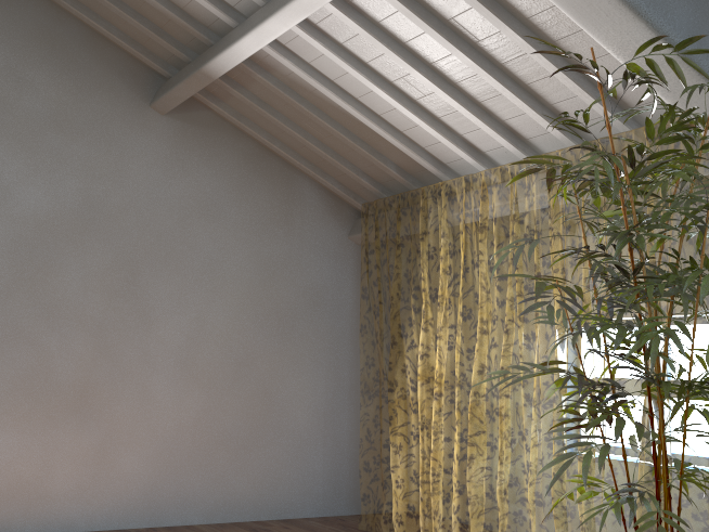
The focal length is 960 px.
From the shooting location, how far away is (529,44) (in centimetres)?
514

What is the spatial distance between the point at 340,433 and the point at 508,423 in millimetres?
13630

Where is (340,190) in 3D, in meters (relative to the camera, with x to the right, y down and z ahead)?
(-0.11, -0.62, 7.95)

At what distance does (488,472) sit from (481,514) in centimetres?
725

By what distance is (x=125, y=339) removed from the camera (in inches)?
284

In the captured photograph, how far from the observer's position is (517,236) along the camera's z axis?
22.8 meters

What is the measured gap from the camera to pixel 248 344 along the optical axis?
7.72 meters

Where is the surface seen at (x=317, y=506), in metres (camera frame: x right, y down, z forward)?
(-0.31, 2.00, 7.91)

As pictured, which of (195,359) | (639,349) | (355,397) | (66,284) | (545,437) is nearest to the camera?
(639,349)

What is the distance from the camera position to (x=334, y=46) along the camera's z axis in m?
6.03

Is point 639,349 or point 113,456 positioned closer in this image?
point 639,349

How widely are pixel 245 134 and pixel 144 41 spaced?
3.79 ft

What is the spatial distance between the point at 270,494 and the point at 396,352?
1784 cm

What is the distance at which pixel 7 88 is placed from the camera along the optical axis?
6.94 m

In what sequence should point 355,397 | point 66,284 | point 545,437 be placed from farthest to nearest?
point 545,437 → point 355,397 → point 66,284

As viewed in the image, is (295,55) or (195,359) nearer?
(295,55)

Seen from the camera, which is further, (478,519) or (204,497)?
(478,519)

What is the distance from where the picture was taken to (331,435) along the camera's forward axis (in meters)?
8.03

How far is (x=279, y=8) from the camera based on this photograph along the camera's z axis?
17.9 feet

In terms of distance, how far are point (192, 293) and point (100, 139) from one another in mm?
1367

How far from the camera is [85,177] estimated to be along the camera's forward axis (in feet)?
23.5

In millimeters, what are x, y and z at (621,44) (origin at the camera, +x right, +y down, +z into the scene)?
(1082, -895, 4003)

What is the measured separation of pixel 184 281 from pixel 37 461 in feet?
5.75
